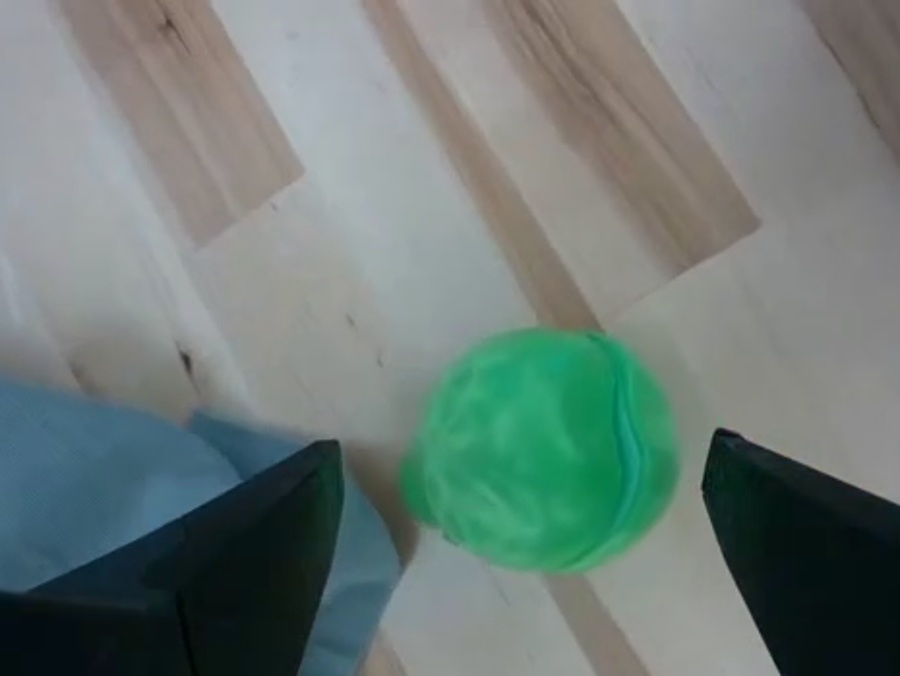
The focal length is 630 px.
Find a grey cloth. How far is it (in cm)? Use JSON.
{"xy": [4, 477], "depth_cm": 13.4}
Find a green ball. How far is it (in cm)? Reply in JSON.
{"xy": [542, 458], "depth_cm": 11.0}
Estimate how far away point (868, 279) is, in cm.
13.9
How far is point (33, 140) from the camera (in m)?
0.185
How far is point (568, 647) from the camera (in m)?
0.153
